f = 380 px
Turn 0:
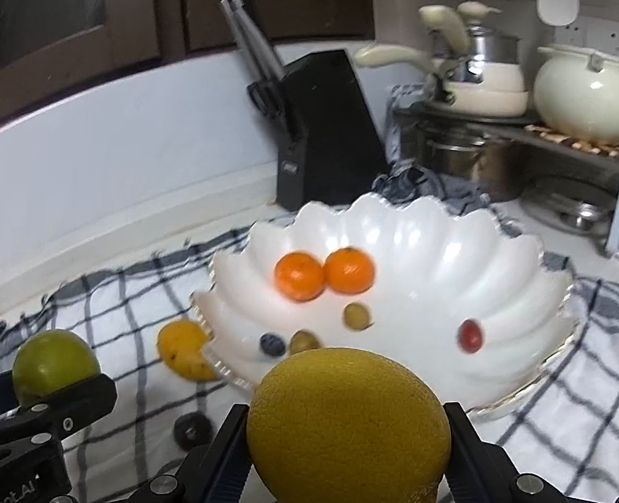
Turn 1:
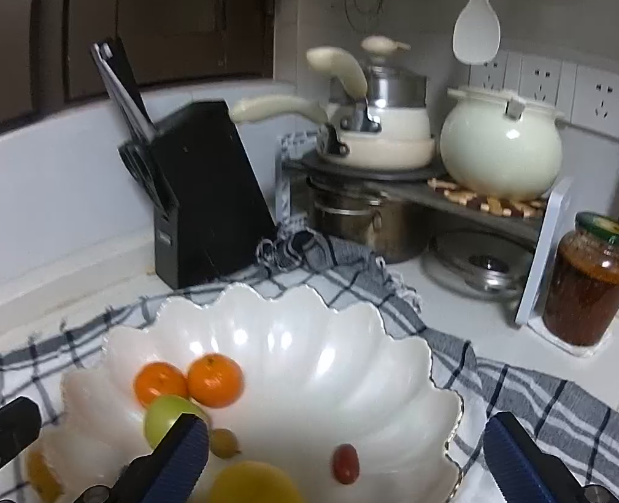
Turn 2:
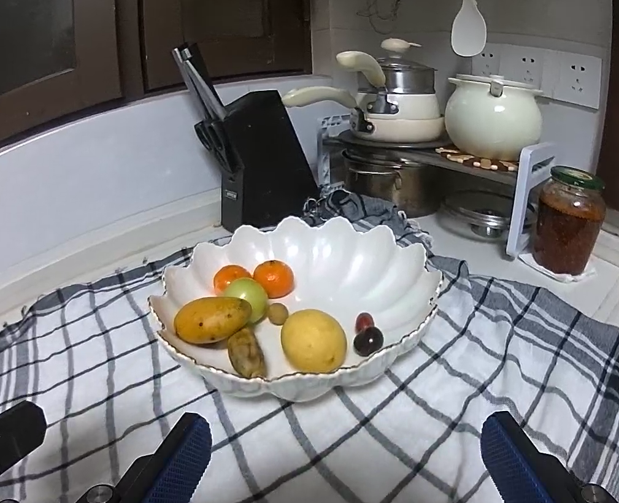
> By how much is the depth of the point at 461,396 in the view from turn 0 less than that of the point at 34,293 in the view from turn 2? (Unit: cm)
28.8 centimeters
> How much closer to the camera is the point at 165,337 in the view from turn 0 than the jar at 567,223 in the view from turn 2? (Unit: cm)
13.3 centimeters
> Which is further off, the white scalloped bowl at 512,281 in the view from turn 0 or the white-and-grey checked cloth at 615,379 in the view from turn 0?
the white scalloped bowl
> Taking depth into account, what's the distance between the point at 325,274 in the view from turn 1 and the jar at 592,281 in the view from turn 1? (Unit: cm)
about 32.8 centimeters
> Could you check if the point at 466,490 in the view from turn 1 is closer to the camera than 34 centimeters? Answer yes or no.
yes
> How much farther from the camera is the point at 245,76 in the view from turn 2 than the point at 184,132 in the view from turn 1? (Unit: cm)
30.7 centimeters
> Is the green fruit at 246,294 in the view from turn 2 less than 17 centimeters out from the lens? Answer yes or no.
no
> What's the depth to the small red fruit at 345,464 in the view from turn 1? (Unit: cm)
about 22.6 centimeters
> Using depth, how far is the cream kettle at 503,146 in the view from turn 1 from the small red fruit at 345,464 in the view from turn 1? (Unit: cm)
about 36.1 centimeters
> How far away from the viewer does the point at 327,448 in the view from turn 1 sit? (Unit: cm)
about 25.7 centimeters
